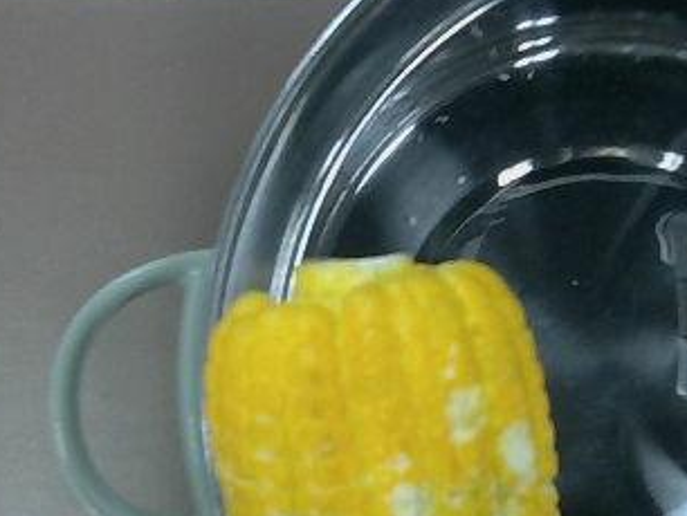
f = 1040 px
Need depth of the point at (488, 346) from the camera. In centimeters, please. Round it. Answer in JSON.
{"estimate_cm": 15}

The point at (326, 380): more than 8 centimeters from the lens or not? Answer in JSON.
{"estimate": true}

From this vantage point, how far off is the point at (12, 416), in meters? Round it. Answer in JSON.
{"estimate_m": 0.35}

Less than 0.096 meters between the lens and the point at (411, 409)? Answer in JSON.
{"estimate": false}

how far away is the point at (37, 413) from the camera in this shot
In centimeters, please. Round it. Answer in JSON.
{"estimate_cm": 35}

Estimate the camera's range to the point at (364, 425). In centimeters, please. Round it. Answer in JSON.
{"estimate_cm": 15}

